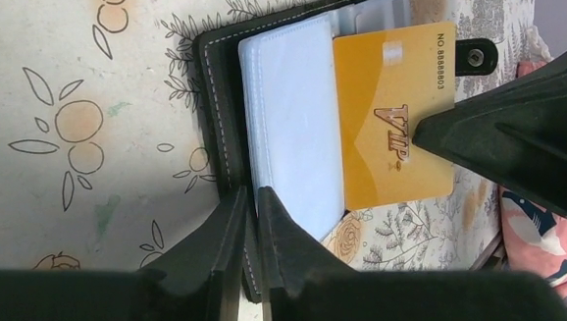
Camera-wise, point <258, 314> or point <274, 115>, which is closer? Point <274, 115>.
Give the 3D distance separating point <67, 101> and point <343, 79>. 0.118 m.
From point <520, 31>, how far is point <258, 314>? 0.465 m.
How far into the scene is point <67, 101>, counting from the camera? 0.102 m.
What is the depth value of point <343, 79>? 0.185 m.
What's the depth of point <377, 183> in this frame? 0.206 m.
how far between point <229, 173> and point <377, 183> 0.089 m.
